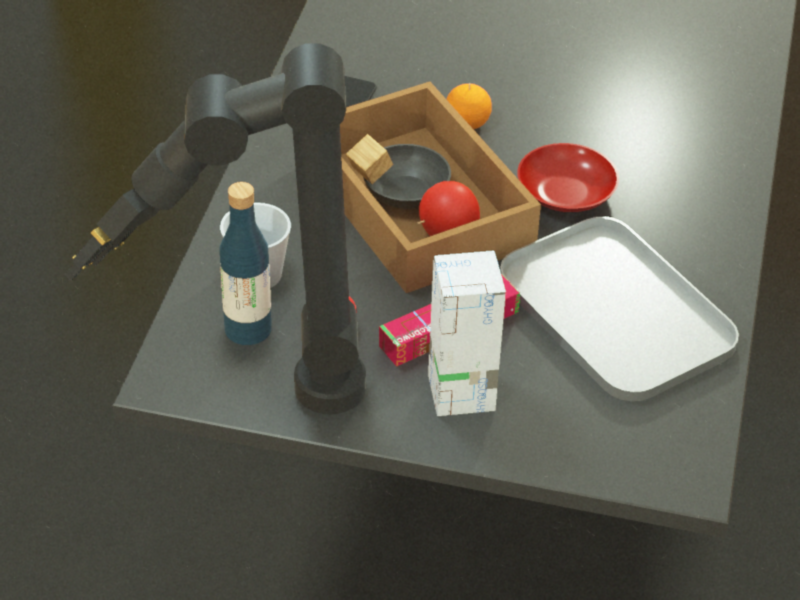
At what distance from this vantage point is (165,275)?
11.390 ft

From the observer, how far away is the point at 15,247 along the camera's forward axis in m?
3.520

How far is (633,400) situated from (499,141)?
0.526 m

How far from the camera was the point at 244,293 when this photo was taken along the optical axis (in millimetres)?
2202

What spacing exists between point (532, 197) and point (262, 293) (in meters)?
0.399

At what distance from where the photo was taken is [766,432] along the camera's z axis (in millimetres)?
3210

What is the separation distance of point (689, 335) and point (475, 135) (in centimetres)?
41.7

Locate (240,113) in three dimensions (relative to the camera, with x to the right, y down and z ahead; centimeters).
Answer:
(-16.8, -19.6, 188.2)

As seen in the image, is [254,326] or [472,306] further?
[254,326]

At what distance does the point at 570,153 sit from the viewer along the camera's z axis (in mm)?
2523

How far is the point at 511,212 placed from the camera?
92.36 inches

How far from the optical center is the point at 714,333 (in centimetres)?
229.4

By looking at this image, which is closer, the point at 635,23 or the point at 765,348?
the point at 635,23

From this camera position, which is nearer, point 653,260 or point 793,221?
point 653,260

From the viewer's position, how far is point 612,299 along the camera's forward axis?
91.94 inches

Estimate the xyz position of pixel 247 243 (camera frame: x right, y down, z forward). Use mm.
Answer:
(-184, -68, 2159)

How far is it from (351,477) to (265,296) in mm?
946
